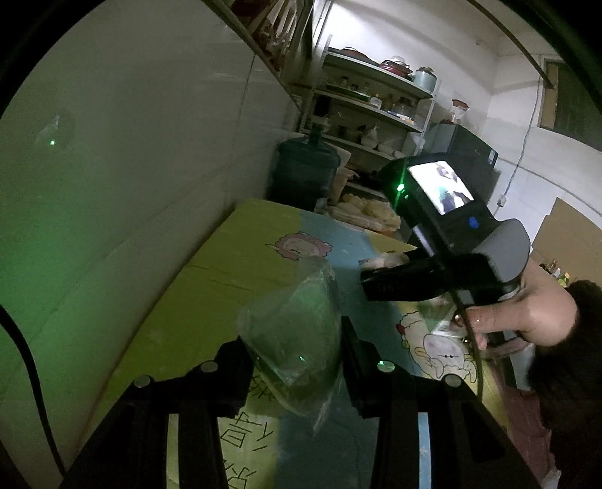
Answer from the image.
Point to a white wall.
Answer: 132,151
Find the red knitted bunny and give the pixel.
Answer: I don't see the red knitted bunny anywhere in the frame.
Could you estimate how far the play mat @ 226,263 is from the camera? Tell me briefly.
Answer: Looks like 9.7 inches.
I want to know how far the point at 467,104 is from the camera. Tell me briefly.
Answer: About 60.0 inches from the camera.
